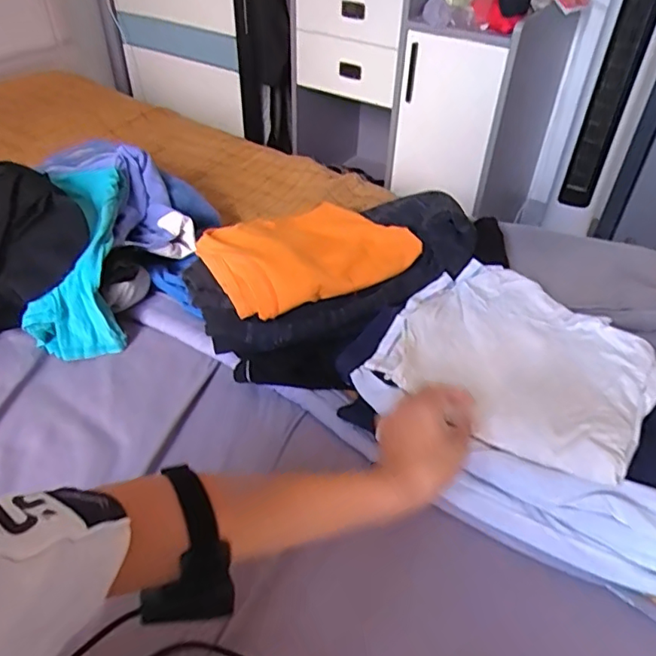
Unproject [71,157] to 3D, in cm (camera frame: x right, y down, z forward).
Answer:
(-46.7, -31.2, 100.7)

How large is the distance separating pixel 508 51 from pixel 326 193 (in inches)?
23.73

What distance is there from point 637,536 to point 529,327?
0.27 m

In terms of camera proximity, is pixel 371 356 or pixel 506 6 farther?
pixel 506 6

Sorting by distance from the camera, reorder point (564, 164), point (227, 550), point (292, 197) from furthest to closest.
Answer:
1. point (564, 164)
2. point (292, 197)
3. point (227, 550)

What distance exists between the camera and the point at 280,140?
2141mm

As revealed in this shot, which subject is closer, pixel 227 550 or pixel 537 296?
pixel 227 550

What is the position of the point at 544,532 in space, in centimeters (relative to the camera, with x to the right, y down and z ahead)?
(21.6, 20.4, 56.1)

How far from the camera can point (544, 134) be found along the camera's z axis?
1.78 metres

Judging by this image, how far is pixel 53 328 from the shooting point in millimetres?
743

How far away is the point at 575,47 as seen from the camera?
164.3cm

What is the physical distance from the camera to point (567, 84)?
1.73 m

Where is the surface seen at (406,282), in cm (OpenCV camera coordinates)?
(10.6, -6.2, 75.2)

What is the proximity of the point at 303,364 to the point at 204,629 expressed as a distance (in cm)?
32.0

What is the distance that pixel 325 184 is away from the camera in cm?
113.6

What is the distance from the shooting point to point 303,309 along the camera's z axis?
2.284 feet

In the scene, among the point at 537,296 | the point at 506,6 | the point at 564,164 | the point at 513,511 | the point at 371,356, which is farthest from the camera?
the point at 564,164

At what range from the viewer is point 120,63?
2465 millimetres

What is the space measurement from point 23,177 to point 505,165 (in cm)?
143.1

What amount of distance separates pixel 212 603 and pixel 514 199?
5.718 ft

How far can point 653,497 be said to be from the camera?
0.54 meters

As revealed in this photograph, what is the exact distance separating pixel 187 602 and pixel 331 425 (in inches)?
11.48

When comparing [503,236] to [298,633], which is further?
[503,236]
